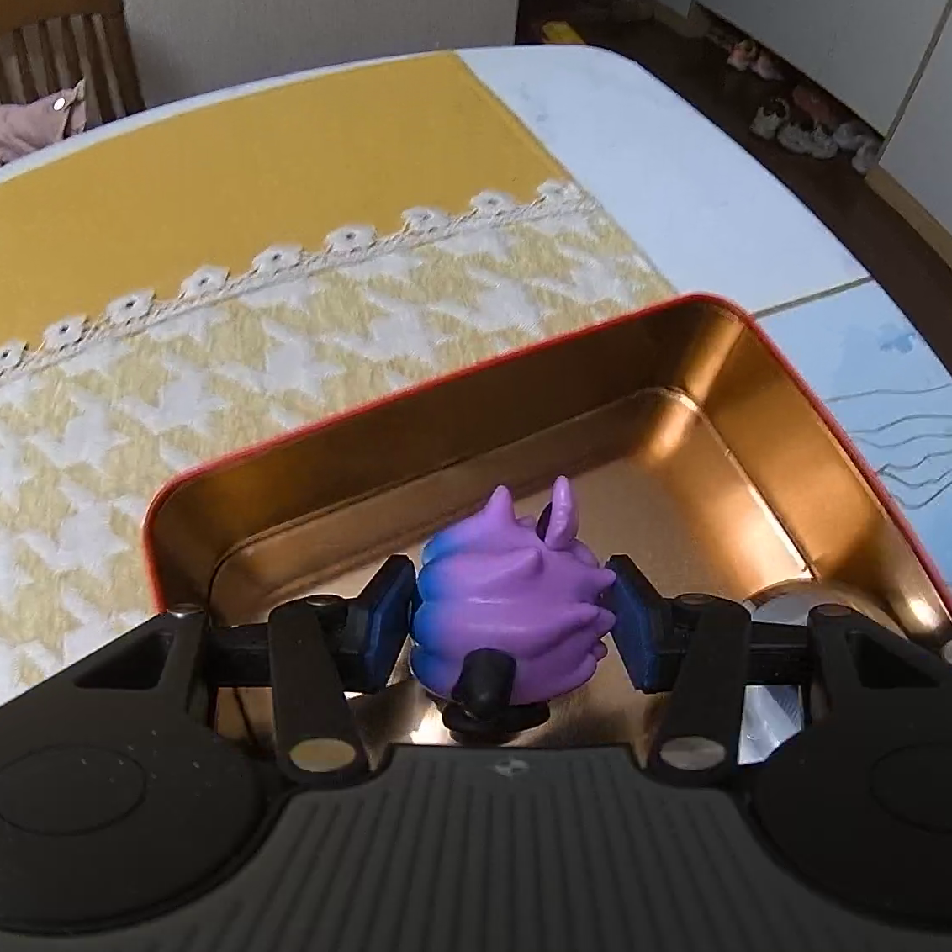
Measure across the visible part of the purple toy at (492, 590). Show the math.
True size ≈ 3.9 cm
Edges: (418, 589), (604, 592)
Apparent size = √((604 - 418)² + (592 - 589)²) = 186 px
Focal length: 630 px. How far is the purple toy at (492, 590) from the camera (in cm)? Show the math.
Depth = focal length × true size / apparent size = 630 × 3.9 / 186 = 13.2 cm
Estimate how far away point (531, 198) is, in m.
0.296
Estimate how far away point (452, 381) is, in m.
0.162
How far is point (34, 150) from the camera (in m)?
0.554
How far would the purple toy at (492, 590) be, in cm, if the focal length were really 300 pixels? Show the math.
Depth = focal length × true size / apparent size = 300 × 3.9 / 186 = 6.3 cm
